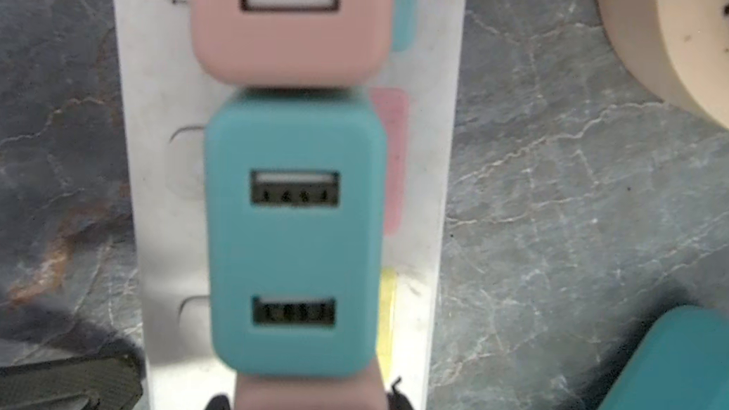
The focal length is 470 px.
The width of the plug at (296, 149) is 0.025 meters.
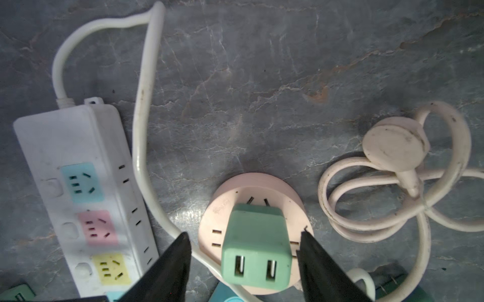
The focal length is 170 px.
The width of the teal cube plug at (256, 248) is 0.039 meters.
